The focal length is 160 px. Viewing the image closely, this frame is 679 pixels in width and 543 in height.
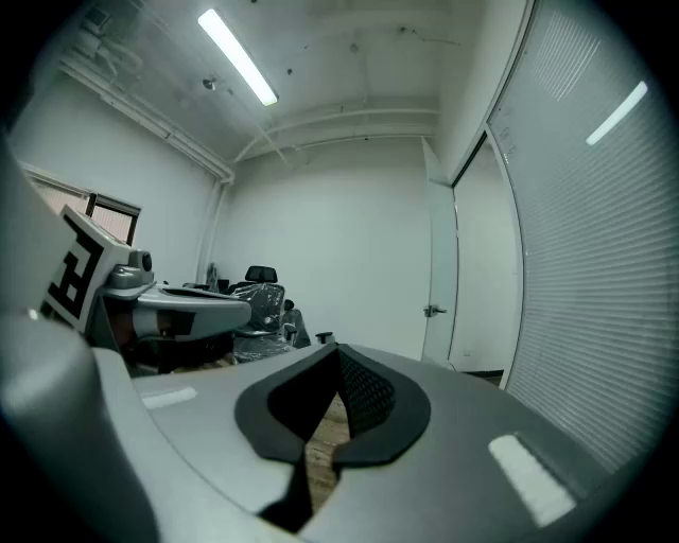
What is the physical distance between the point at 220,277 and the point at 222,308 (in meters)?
2.963

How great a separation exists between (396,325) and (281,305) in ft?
4.119

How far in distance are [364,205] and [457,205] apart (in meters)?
1.064

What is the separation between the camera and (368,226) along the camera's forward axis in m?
1.880

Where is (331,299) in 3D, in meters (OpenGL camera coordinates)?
(-0.111, -0.368, -1.902)

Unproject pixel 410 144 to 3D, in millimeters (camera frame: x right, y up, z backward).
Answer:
(984, 1769, -1840)

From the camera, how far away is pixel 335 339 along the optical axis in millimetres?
1845

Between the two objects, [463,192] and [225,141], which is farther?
[225,141]

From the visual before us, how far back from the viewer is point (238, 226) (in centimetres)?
235.8

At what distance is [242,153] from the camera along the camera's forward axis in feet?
6.268

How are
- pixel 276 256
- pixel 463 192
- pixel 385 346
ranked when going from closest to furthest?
pixel 463 192
pixel 385 346
pixel 276 256

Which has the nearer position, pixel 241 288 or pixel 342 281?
pixel 241 288

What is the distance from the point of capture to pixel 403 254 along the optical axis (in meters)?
1.749

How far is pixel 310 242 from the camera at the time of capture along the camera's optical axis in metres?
2.030

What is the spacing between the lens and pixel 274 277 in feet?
5.140

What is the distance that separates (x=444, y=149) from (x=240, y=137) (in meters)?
2.908

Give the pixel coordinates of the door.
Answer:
(442, 279)

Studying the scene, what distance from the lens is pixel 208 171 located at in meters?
1.922
